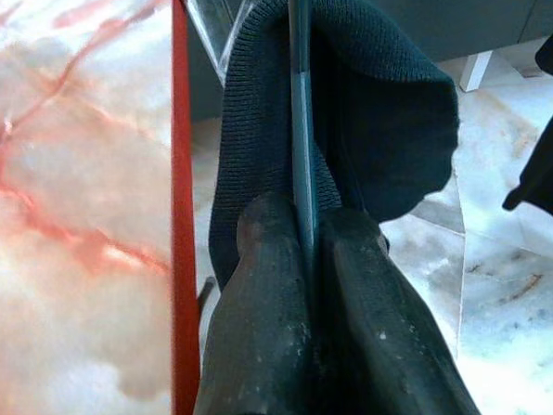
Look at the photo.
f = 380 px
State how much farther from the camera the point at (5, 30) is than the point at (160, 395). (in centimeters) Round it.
Around 18 cm.

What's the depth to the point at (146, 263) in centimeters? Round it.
Around 17 cm.

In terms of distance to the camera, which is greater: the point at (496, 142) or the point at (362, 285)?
The point at (496, 142).

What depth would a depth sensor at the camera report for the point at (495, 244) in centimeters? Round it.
Around 84 cm.

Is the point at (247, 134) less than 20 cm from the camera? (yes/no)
Yes.

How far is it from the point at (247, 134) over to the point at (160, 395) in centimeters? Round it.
Around 10 cm.

